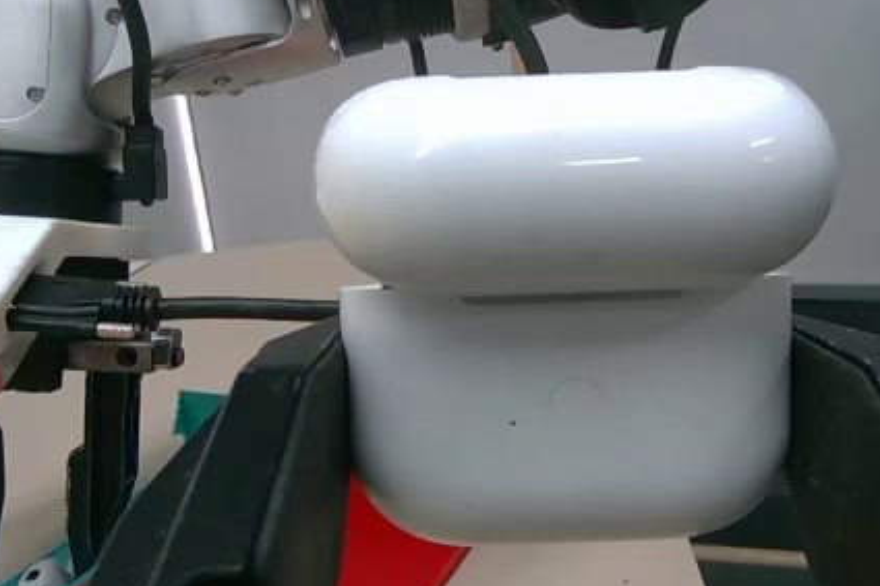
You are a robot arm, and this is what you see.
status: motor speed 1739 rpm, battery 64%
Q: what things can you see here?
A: there's an earbud case held between black gripper fingers, a robot arm, some black cables, and something flat and red on a beige surface.
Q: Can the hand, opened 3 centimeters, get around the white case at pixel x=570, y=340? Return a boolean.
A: false
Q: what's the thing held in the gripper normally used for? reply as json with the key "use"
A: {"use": "storing and charging wireless earbuds"}
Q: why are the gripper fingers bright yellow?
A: they're black, not yellow
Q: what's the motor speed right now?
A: the motor speed is 1739 rpm.
